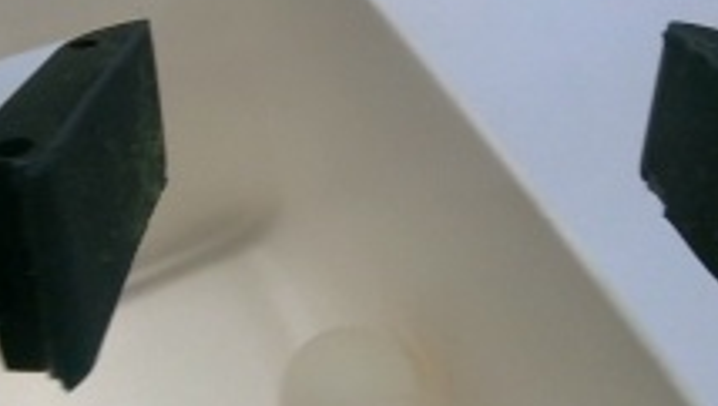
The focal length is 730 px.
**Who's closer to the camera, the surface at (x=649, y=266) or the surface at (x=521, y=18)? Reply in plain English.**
Comparing the surface at (x=649, y=266) with the surface at (x=521, y=18), the nearer to the camera is the surface at (x=649, y=266).

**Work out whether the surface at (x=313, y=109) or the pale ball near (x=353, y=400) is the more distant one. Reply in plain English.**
From the camera's viewpoint, the farther of the surface at (x=313, y=109) and the pale ball near (x=353, y=400) is the pale ball near (x=353, y=400).

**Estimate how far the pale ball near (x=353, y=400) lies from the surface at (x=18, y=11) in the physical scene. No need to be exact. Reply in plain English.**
The direct distance between the surface at (x=18, y=11) and the pale ball near (x=353, y=400) works out to 0.16 m.

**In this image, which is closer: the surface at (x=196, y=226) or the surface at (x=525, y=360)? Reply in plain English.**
Of the two, the surface at (x=196, y=226) and the surface at (x=525, y=360), the one nearest the camera is the surface at (x=525, y=360).

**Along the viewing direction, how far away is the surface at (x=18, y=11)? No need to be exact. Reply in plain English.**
The surface at (x=18, y=11) sits 0.17 m from the camera.

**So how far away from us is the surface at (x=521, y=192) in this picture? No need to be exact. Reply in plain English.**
Measured from the camera, the surface at (x=521, y=192) is 0.13 m away.

